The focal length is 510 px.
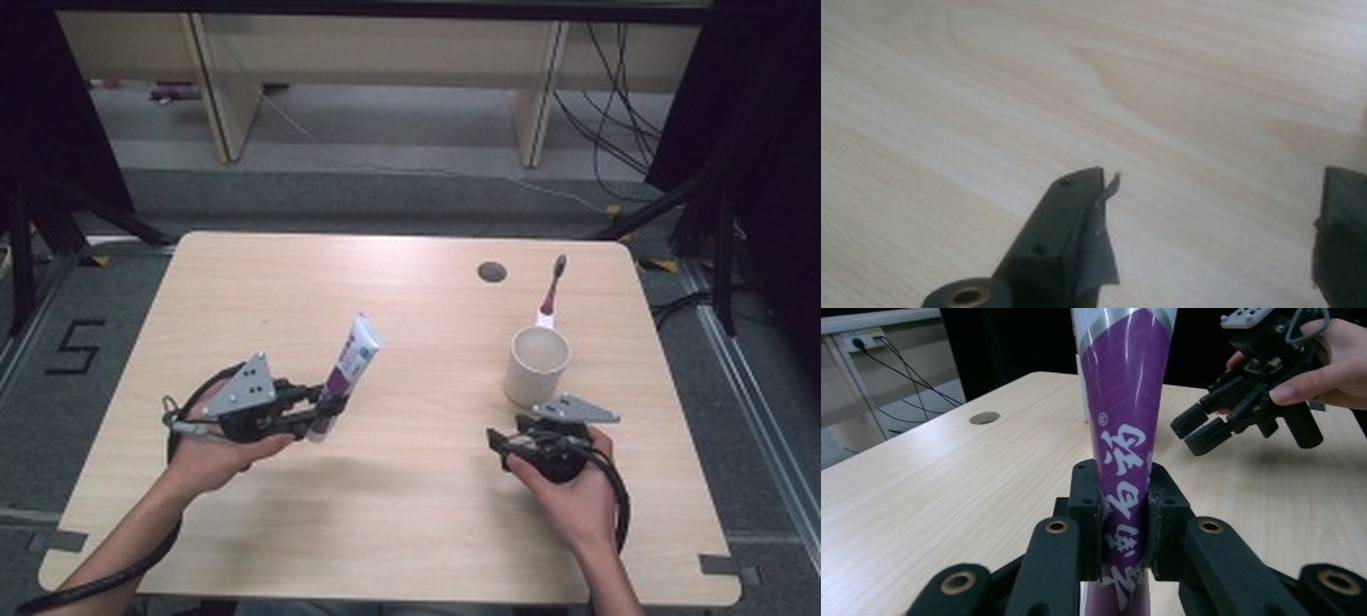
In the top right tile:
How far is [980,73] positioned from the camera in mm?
209

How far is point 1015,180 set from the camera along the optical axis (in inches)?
6.74

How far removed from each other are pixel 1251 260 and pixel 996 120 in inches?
4.13

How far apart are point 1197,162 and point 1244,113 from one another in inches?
0.97

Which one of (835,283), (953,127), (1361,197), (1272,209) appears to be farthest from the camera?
(953,127)

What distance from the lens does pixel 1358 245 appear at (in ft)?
0.256

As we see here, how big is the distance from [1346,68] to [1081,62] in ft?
0.319

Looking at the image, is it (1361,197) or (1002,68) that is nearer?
(1361,197)

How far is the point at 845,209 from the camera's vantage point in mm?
183

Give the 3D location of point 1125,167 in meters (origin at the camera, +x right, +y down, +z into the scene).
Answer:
(0.011, 0.004, 0.163)

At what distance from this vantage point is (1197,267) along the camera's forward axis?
5.33 inches

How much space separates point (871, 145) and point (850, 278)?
0.178 feet

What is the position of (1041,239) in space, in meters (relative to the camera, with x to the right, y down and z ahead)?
(-0.007, 0.012, 0.076)

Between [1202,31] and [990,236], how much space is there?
108 mm

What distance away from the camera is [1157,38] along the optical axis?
0.643 feet

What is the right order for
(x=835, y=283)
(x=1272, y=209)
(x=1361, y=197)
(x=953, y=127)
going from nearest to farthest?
(x=1361, y=197), (x=1272, y=209), (x=835, y=283), (x=953, y=127)

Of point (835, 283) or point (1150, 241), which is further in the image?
point (835, 283)

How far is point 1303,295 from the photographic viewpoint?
123mm

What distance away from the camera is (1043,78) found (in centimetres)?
19.9

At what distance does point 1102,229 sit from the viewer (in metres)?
0.090

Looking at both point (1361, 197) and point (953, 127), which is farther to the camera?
point (953, 127)

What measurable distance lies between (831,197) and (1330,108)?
0.563ft

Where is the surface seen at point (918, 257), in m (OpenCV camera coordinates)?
(-0.053, 0.032, 0.163)
